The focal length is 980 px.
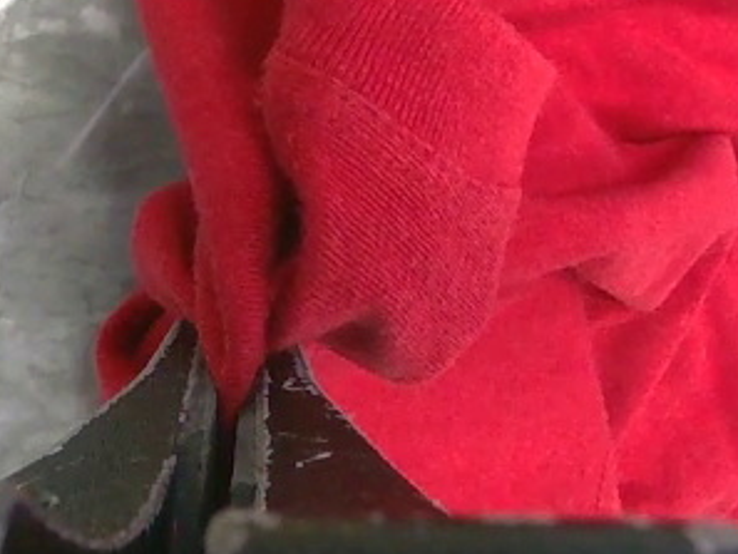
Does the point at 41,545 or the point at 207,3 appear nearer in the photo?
the point at 41,545

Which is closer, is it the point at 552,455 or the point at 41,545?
the point at 41,545

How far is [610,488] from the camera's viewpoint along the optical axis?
0.283m

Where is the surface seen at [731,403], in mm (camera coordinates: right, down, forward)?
(118, 41, 331)

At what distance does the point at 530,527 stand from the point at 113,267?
188 millimetres

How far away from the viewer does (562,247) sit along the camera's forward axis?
0.236 metres

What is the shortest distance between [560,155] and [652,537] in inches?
8.55

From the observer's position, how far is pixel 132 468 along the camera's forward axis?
3.28 inches

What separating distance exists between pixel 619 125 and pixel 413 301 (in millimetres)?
147

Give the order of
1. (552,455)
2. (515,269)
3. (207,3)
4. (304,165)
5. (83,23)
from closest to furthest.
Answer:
1. (304,165)
2. (207,3)
3. (83,23)
4. (515,269)
5. (552,455)

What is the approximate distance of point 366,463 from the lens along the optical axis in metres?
0.088

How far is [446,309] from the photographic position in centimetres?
14.0

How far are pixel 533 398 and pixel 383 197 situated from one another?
14.4 centimetres

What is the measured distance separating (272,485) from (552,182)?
0.577ft

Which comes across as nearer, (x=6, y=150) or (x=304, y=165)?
(x=304, y=165)

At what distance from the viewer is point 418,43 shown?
131mm

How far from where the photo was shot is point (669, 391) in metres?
0.316

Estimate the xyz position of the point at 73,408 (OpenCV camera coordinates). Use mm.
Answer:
(-67, 30, 219)

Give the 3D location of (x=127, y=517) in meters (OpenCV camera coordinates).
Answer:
(-0.018, 0.017, 0.071)

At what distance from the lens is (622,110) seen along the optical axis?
0.262 meters

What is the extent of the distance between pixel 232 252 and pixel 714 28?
0.661 ft

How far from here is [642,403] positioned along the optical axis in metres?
0.301

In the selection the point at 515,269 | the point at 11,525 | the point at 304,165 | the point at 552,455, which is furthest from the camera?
the point at 552,455
